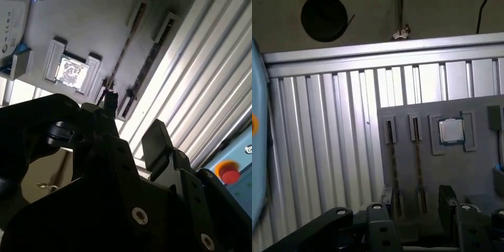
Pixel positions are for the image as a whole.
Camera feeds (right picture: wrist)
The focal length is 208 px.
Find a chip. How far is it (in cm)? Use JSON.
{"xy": [451, 131], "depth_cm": 29.2}
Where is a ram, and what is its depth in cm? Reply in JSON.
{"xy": [417, 163], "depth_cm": 30.5}
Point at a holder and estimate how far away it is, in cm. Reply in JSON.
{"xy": [462, 174], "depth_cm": 30.7}
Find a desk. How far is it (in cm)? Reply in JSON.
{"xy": [336, 131], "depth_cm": 30.9}
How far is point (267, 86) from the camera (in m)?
0.30
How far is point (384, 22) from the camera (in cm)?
109.8
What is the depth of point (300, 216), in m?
0.32
